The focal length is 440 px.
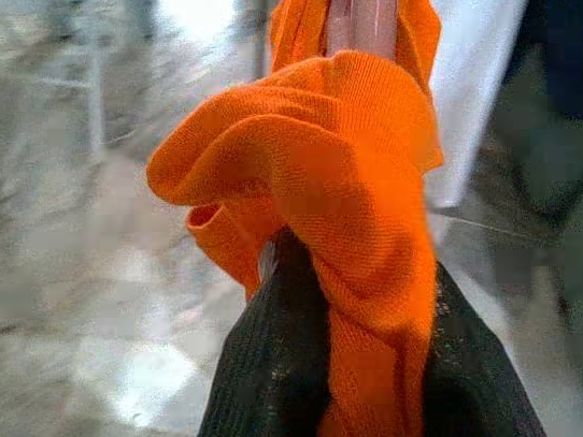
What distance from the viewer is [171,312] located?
2.890 ft

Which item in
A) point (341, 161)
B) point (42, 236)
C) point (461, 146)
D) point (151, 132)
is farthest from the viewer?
point (151, 132)

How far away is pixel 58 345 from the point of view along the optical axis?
0.846 m

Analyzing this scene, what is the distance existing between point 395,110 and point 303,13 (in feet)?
0.184

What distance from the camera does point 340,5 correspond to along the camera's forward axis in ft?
0.359

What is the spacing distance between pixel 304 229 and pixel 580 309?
0.934 meters

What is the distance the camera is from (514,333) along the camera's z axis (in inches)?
34.28

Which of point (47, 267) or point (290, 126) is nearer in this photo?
point (290, 126)

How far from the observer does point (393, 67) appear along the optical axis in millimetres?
74

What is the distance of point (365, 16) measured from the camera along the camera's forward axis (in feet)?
0.342

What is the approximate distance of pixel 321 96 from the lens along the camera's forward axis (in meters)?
0.070

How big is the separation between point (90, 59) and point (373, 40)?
3.602ft

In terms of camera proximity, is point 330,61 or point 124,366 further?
point 124,366

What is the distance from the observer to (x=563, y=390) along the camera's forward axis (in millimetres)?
820

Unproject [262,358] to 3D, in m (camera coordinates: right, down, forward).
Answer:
(-0.004, 0.018, 0.055)

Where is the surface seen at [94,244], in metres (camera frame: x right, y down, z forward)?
(-0.437, 0.057, 0.970)

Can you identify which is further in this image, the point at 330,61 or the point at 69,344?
the point at 69,344

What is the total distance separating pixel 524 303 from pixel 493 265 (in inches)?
4.13

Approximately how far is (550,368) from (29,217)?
1.171 metres

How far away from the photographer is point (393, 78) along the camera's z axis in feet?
0.241

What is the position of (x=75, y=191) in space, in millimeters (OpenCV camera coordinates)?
(-523, -66, 1065)

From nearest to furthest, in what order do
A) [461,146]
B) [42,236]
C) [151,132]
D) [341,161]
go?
[341,161] < [461,146] < [42,236] < [151,132]

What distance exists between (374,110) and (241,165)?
24 mm
